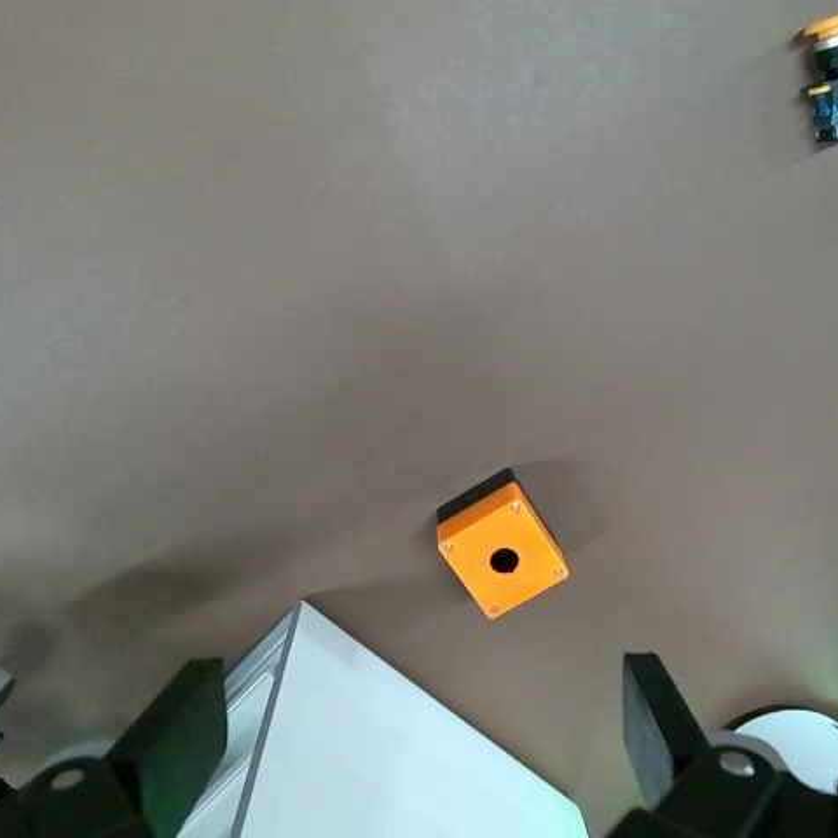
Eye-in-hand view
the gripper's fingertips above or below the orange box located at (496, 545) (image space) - below
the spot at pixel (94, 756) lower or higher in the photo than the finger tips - lower
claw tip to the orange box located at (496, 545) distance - 34.0cm
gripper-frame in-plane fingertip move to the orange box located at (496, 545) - 3.5cm to the right, then 7.0cm down
